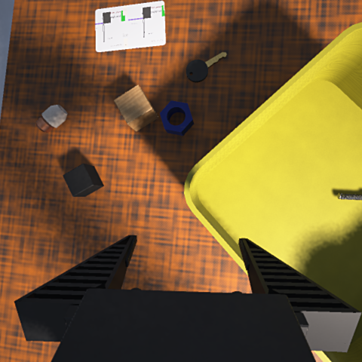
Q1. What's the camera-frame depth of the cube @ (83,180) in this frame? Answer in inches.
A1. ~10.7 inches

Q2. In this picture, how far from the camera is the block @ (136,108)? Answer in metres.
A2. ~0.264 metres

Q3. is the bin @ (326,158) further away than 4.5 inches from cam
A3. yes

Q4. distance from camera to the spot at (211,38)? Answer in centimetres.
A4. ~28.9 centimetres

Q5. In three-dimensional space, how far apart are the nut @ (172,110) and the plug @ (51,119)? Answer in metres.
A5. ~0.139 metres

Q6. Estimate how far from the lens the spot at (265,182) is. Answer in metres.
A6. ~0.268 metres

